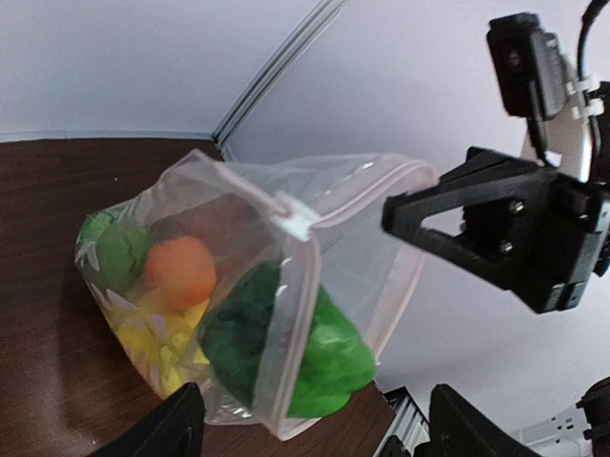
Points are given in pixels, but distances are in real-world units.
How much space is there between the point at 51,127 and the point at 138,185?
189 mm

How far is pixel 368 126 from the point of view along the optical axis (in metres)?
0.56

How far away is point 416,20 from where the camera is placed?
0.47 m

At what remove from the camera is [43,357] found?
0.776 ft

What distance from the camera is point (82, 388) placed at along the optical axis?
9.87 inches

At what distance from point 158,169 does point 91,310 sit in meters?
0.29

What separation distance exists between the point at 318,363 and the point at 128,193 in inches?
17.29

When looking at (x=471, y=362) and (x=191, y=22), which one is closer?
(x=191, y=22)

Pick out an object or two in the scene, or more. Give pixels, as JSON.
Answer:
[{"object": "orange", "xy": [181, 271]}]

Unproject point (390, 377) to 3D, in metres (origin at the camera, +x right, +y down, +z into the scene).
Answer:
(0.163, 0.294, 0.621)

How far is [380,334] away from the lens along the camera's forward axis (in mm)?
175

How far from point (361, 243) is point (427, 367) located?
535mm

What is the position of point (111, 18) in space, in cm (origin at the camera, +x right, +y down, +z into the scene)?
(-28.1, -30.7, 31.2)

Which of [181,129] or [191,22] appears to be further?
[181,129]

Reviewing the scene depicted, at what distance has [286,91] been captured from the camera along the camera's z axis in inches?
24.35

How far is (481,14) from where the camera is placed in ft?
1.36

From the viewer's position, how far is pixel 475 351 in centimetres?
52.6

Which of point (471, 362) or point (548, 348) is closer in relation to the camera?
point (548, 348)
